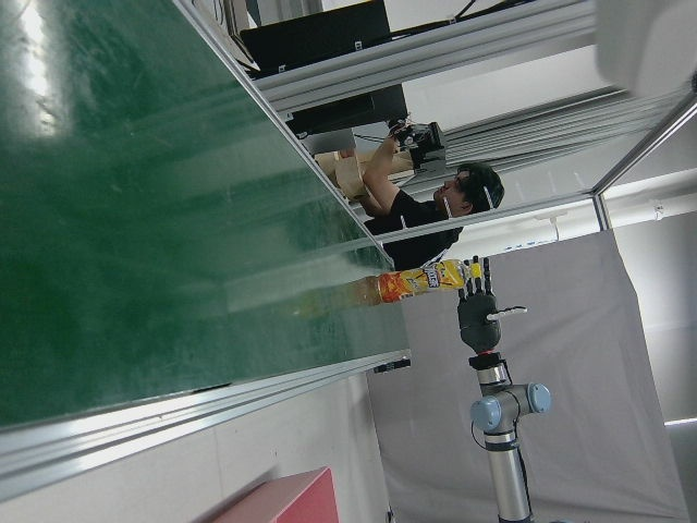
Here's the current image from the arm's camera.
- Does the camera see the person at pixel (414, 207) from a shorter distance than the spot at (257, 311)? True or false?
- False
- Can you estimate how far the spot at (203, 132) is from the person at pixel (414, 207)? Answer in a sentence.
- My estimate is 1.715 meters.
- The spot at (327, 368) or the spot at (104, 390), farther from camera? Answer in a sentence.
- It's the spot at (327, 368).
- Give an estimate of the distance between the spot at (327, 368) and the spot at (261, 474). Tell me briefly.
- Around 0.368 meters.
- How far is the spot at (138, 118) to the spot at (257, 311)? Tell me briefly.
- Around 0.157 meters.
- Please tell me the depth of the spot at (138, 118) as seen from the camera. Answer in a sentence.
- I'd say 0.251 meters.
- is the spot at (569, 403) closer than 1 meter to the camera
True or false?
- False
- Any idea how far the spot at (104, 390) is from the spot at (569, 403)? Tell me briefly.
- About 1.702 meters.
